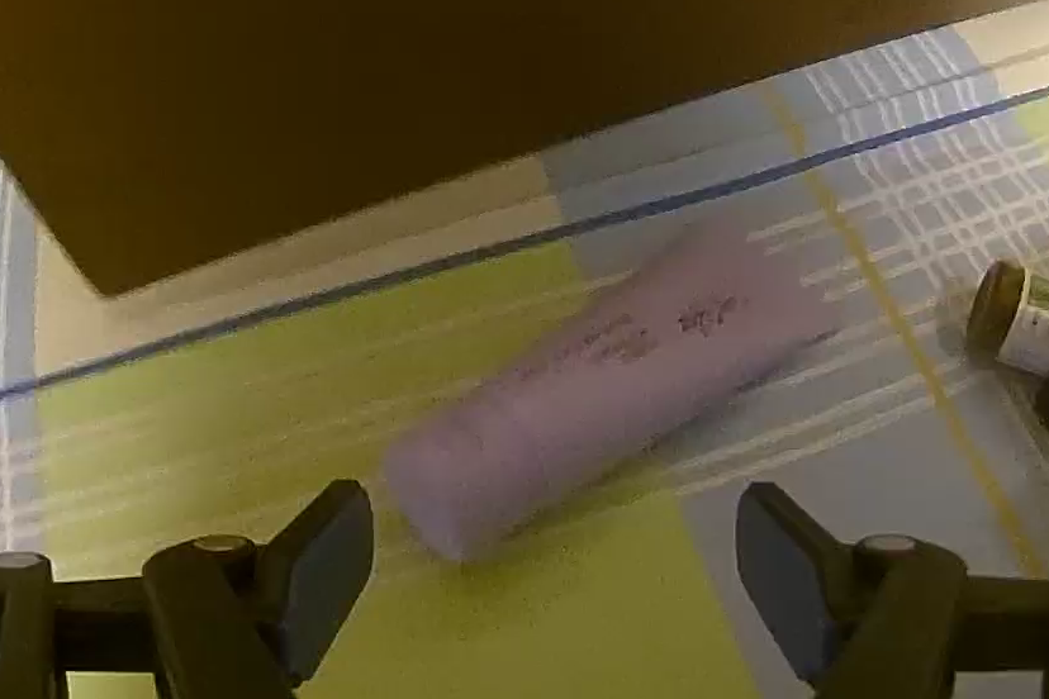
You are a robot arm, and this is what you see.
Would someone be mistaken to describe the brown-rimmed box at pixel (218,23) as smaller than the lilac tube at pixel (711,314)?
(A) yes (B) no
A

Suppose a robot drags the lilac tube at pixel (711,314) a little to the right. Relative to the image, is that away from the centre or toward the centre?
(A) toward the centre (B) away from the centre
B

